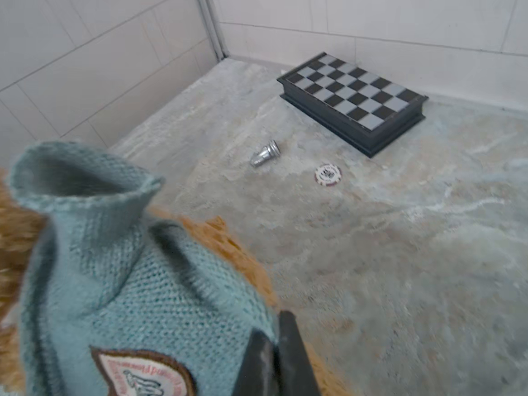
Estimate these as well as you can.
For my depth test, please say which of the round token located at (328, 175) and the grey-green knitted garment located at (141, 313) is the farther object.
The round token
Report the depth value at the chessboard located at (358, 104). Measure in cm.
50.0 centimetres
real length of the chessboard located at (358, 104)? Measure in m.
0.254 metres
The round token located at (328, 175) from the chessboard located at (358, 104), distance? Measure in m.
0.128 metres
